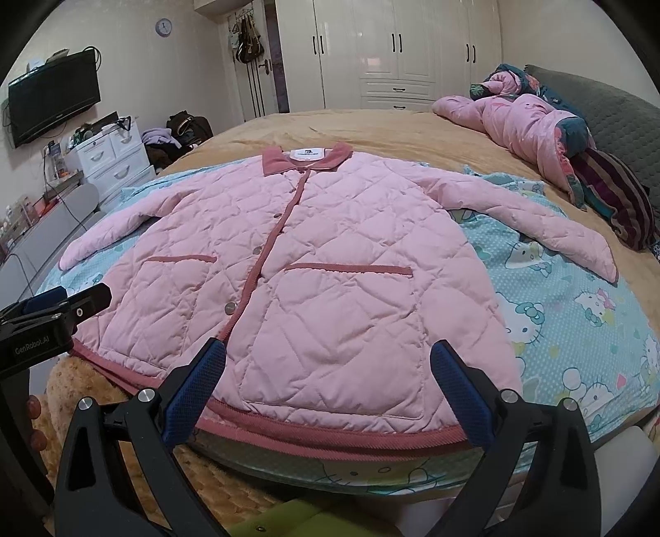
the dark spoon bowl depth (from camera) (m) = Not in the image.
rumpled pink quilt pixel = (520, 120)
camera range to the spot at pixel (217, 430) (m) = 0.168
